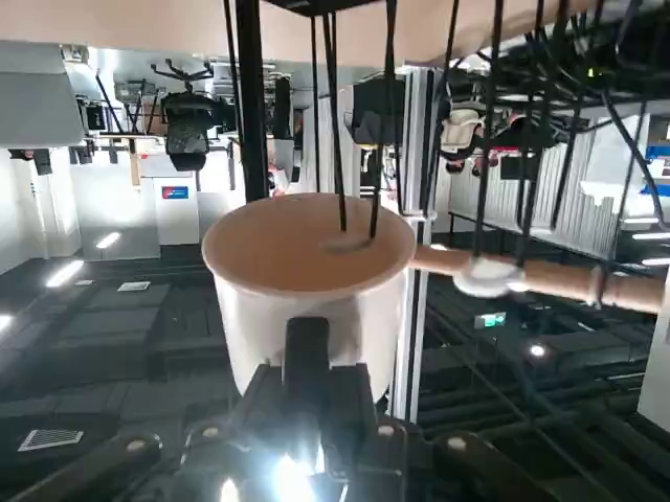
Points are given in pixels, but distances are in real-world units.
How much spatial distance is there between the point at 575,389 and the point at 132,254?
6.460 metres

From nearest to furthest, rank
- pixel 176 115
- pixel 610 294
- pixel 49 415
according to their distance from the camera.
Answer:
pixel 610 294, pixel 49 415, pixel 176 115

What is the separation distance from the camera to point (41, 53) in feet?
4.226

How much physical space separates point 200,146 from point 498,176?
12.833 feet

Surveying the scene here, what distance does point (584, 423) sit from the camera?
354.7cm

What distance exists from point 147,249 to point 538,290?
7.221m

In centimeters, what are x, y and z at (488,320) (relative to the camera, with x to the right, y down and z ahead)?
(169.6, 73.8, 456.6)

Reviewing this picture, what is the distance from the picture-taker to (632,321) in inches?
192.35

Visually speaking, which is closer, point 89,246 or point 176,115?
point 176,115

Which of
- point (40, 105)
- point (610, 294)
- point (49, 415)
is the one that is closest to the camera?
point (610, 294)

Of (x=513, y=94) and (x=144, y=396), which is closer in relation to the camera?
(x=513, y=94)

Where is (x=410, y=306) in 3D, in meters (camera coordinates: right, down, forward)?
(0.115, 0.082, 0.644)

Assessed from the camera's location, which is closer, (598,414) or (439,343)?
(598,414)

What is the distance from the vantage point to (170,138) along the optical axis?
449.1cm

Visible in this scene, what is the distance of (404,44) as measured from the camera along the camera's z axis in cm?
44.3

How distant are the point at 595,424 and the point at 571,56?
13.468 ft

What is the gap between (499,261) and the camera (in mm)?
156

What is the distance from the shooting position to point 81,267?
6364 mm

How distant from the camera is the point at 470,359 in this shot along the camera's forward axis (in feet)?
14.916

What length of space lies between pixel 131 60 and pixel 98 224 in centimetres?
353.7

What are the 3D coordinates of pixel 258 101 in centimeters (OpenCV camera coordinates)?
(-5.1, -9.7, 25.4)

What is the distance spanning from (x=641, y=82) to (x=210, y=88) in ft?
15.172

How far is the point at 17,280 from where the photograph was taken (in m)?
5.824
